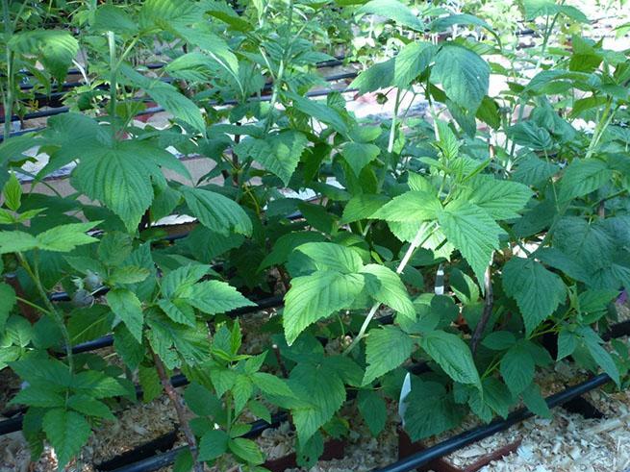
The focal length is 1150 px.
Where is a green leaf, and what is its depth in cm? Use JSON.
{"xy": [119, 179], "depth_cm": 142.3}
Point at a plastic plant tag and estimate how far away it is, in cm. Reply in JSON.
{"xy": [403, 397], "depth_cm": 179.0}
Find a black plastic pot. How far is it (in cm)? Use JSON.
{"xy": [140, 452], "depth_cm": 179.9}
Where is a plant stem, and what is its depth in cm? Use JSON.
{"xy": [182, 423], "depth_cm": 160.8}
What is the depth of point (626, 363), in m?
1.976
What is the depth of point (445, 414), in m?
1.803
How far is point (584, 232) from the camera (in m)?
1.768
